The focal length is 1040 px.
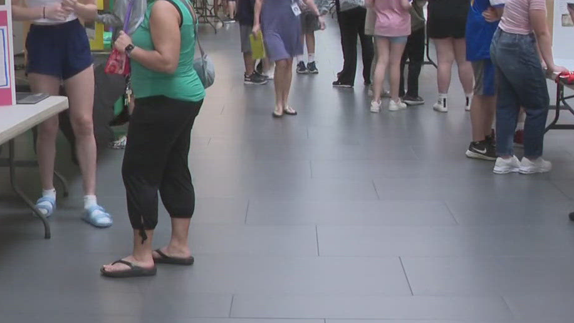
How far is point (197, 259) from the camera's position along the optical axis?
519 cm

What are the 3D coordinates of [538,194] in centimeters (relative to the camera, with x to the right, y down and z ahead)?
(159, 20, 669)

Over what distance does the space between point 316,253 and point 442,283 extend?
0.74 m

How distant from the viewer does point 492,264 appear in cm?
515

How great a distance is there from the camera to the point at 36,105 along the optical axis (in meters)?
5.46

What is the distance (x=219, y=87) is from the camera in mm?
11800

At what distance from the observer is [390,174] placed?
23.7 feet

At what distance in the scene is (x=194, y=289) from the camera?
472 centimetres

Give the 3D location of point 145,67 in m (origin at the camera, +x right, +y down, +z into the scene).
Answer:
(-0.62, -0.41, 4.52)

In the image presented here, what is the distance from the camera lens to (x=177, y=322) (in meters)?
4.30

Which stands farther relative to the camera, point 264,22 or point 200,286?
point 264,22

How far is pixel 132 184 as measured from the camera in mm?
4695

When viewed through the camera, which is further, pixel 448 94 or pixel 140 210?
pixel 448 94

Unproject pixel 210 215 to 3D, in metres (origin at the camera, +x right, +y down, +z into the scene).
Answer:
(-0.44, 0.31, 6.07)

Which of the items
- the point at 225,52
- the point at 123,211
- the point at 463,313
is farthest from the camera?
the point at 225,52

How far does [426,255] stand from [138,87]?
1716mm

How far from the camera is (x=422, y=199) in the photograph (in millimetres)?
6503

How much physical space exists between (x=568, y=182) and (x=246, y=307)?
129 inches

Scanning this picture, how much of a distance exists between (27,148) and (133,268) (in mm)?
3766

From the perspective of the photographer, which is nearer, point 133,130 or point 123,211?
point 133,130

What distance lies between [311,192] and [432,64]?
6397 millimetres

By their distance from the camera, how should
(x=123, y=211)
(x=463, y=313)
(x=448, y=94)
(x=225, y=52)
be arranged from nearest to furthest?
(x=463, y=313) < (x=123, y=211) < (x=448, y=94) < (x=225, y=52)

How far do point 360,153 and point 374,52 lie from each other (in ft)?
14.7
